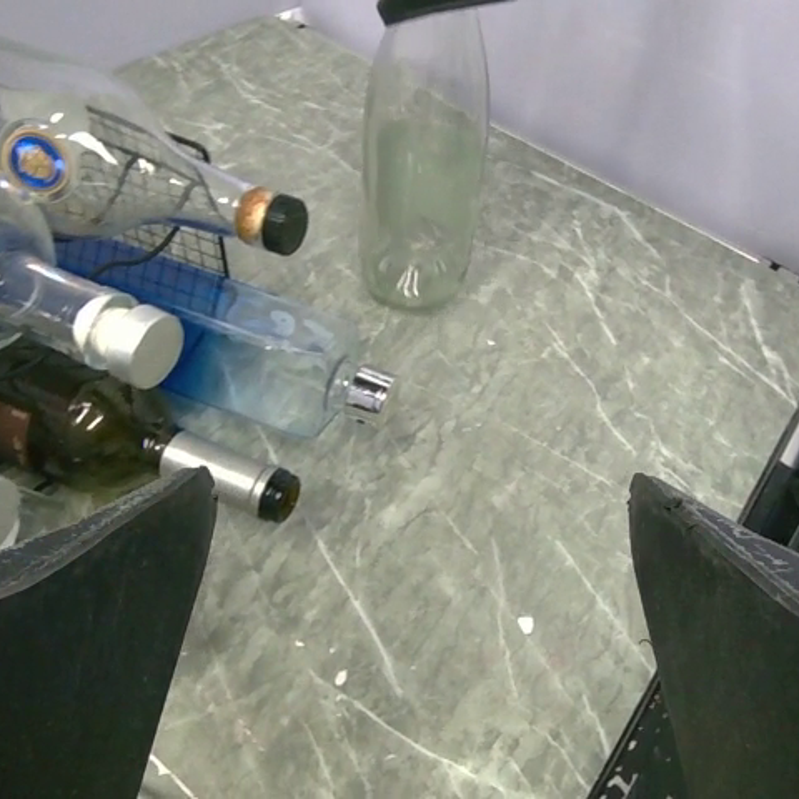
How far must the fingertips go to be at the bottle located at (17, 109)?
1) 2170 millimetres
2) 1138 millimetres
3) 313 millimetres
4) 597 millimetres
3) 313 millimetres

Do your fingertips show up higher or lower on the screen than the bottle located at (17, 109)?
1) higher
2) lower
2) lower

